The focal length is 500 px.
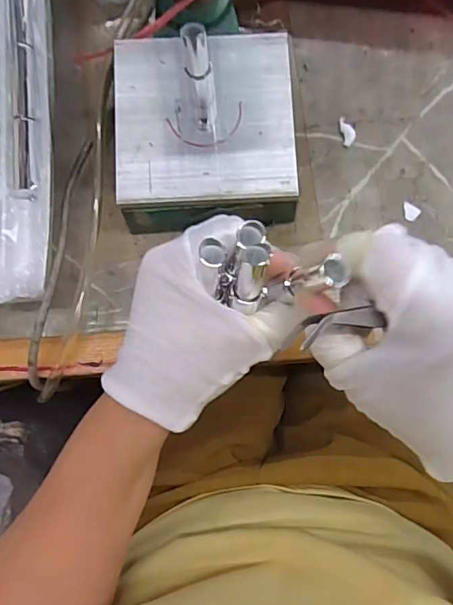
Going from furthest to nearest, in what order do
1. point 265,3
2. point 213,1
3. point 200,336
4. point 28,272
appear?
point 265,3 → point 213,1 → point 28,272 → point 200,336

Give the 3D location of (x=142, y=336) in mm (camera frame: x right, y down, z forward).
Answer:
(-41, 17, 253)

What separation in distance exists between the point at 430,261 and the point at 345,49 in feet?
0.927

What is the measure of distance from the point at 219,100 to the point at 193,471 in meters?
0.276

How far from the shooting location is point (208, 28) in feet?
1.243

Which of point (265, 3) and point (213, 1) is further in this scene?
point (265, 3)

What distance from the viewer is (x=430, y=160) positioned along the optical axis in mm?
392

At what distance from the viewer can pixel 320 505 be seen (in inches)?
14.38

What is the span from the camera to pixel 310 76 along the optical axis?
0.410 metres

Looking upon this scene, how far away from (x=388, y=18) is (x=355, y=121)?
96mm

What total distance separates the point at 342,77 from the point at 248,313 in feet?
0.828

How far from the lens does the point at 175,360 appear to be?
246 millimetres

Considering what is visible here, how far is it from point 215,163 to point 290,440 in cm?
25.0

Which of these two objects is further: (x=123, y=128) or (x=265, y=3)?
(x=265, y=3)

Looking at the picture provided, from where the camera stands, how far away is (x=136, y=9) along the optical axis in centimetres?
38.4

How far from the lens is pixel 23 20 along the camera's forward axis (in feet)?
1.180

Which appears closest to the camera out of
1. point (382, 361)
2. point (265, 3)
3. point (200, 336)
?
point (382, 361)

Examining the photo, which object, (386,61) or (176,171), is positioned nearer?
(176,171)

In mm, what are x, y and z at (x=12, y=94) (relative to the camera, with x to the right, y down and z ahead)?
(-143, -139, 357)

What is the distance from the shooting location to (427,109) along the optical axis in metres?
0.399

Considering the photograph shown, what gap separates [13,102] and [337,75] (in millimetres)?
242

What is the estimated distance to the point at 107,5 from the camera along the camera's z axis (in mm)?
422

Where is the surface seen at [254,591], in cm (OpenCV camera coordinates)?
(1.5, 15.9, 26.7)
